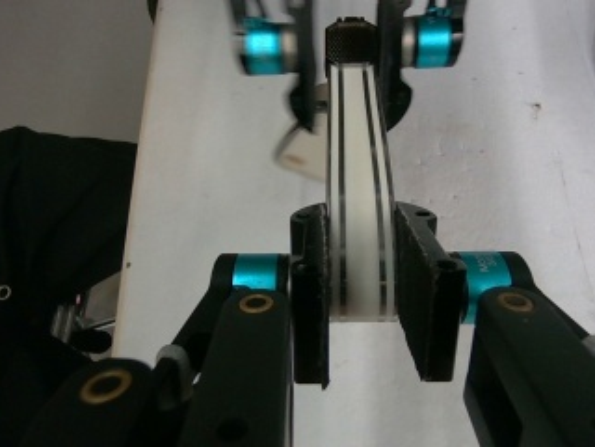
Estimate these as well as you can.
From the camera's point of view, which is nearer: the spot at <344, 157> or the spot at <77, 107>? The spot at <344, 157>.
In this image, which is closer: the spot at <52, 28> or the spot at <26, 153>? The spot at <26, 153>.
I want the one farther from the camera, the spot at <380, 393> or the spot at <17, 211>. The spot at <17, 211>.
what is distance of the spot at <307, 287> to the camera About 0.069 m.
